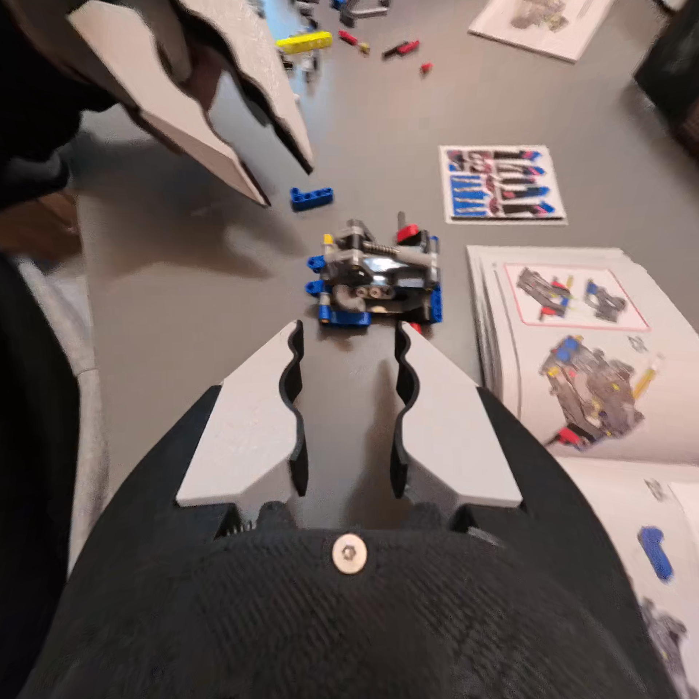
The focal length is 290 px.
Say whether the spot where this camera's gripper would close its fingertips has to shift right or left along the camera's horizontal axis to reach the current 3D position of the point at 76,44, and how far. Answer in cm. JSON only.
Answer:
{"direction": "left", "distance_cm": 11.8}

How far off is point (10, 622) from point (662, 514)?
0.334 m

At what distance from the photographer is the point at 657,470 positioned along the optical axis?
0.149 m

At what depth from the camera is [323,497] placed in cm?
15.5

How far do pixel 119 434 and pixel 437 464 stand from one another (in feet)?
0.605

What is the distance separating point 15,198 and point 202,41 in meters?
0.287

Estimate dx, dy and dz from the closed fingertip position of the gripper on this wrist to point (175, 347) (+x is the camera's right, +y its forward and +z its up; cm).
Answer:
(-11.1, 3.4, -1.3)

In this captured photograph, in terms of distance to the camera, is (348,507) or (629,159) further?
(629,159)

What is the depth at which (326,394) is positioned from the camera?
174 millimetres

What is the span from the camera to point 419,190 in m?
0.225

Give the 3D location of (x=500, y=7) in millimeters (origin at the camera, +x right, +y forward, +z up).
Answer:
(154, 299, 348)

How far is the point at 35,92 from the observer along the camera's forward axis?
203mm

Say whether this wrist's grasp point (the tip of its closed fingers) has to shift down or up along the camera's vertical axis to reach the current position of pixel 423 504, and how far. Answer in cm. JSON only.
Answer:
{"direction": "down", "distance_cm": 4.6}

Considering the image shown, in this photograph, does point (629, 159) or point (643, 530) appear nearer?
point (643, 530)

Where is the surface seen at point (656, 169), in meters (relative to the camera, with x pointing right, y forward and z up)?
(0.234, 0.224, 0.137)

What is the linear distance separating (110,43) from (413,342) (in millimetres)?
186

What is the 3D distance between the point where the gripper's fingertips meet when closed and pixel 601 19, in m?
0.424

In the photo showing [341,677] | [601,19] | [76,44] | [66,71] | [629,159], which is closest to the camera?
[341,677]

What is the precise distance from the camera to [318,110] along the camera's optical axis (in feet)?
0.851

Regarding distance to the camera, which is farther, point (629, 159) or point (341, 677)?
point (629, 159)

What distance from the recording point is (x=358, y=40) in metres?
0.293

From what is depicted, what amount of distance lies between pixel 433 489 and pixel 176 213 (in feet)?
0.843

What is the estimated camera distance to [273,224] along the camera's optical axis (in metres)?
0.218

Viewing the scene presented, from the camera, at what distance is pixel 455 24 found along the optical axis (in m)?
0.297

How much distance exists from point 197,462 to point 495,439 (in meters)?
0.073

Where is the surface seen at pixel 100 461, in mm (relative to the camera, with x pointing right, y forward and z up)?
(-176, 208, -79)

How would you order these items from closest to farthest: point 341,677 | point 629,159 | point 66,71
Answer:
point 341,677 < point 66,71 < point 629,159
